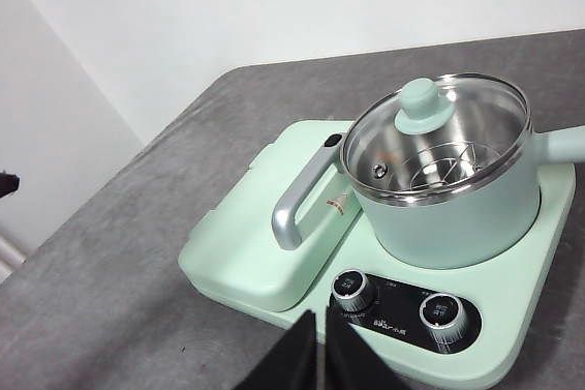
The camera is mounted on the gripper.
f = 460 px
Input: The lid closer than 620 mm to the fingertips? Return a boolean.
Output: True
